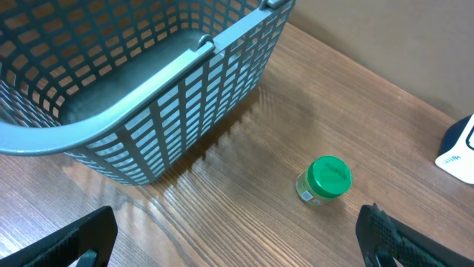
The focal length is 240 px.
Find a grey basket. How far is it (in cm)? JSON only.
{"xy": [127, 71], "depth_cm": 50.9}
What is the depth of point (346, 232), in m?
0.423
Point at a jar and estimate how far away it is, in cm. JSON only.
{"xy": [324, 181], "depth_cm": 37.5}
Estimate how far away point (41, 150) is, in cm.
15.2
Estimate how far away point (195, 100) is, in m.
0.293
